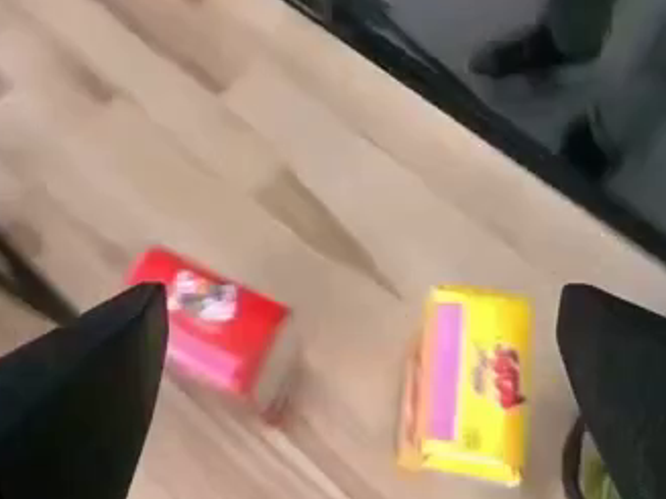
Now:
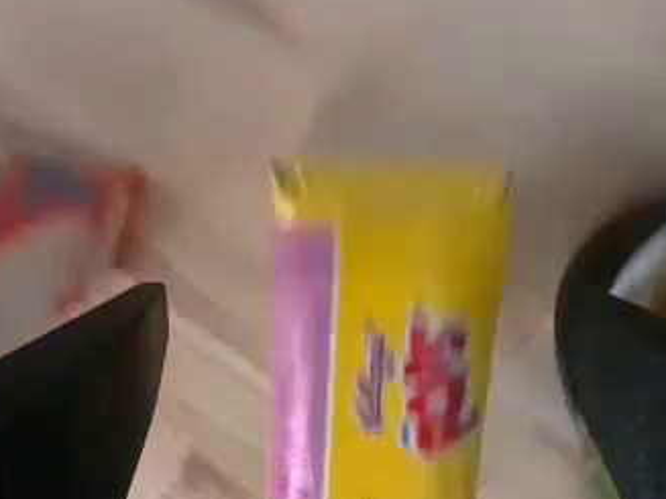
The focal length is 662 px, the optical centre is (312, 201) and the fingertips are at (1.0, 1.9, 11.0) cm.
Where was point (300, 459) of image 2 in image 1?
[441, 408]
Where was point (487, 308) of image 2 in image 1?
[527, 351]
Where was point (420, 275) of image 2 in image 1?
[498, 326]
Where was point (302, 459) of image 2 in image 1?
[442, 408]
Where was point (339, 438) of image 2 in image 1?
[463, 396]
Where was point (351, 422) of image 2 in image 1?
[469, 389]
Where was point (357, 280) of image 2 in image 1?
[471, 325]
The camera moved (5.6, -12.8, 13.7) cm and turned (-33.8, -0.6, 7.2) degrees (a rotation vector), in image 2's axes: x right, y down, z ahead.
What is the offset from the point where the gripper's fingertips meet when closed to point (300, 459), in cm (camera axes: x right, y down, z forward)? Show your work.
Same point in image 1: (441, 408)
Lens distortion: small
Corrected for the turn = (441, 408) rotated by (33.8, 0.6, -7.2) degrees = (448, -12)
Parallax in y = -12 - 459 = -471 px
Pixels from centre = -12 - 201 = -213 px
Depth = (focal length · move down - pixels from centre · move ahead) / parallax = (662 · (-12.8) - (-213) · 13.7) / (-471) = (-8473.6 - (-2918.1)) / (-471) = -5555.5 / (-471) = 11.8 cm
Right of the camera = (x - centre x) · depth / focal length = (300 - 312) · 11.8 / 662 = -0.2 cm
Down from the camera = (y - centre y) · depth / focal length = (459 - 201) · 11.8 / 662 = 4.6 cm
Offset = (right, down, depth) - fingertips = (-0.2, 4.6, 11.8) - (1.0, 1.9, 11.0) = (-1.2, 2.7, 0.8) cm
Is that point where the fingertips would close? no
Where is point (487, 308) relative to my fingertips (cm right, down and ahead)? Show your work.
Same point in image 1: (527, 351)
Lens distortion: small
Corrected for the turn = (527, 351) rotated by (33.8, 0.6, -7.2) degrees = (539, -85)
Parallax in y = -85 - 308 = -393 px
Pixels from centre = -85 - 201 = -286 px
Depth = (focal length · move down - pixels from centre · move ahead) / parallax = (662 · (-12.8) - (-286) · 13.7) / (-393) = (-8473.6 - (-3918.2)) / (-393) = -4555.4 / (-393) = 11.6 cm
Right of the camera = (x - centre x) · depth / focal length = (487 - 312) · 11.6 / 662 = 3.1 cm
Down from the camera = (y - centre y) · depth / focal length = (308 - 201) · 11.6 / 662 = 1.9 cm
Offset = (right, down, depth) - fingertips = (3.1, 1.9, 11.6) - (1.0, 1.9, 11.0) = (2.1, 0.0, 0.6) cm
Is that point where the fingertips would close? maybe
